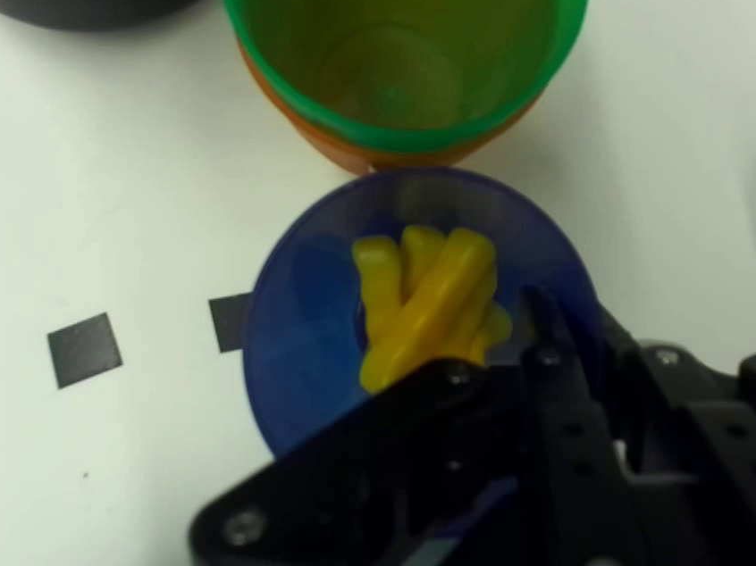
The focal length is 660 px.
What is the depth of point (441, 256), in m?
0.16
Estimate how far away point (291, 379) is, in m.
0.15
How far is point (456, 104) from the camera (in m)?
0.21
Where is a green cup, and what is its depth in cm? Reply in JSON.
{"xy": [399, 40], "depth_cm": 21.4}
